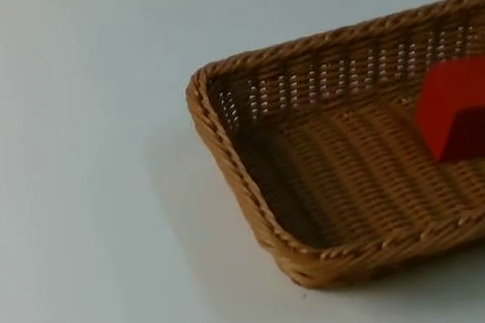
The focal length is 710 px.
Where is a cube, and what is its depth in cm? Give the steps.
Pixel: (468, 107)
Endpoints: (462, 59), (477, 156)
Size in the image = √((477 − 462)² + (156 − 59)²) = 98 px
Real size ≈ 7.0 cm
Distance = focal length × real size / size in the image = 710 × 7.0 / 98 = 50.7 cm
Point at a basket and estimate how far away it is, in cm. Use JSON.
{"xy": [223, 143], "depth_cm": 47.6}
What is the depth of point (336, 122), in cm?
54.8
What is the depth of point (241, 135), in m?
0.548
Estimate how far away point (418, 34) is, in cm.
54.2
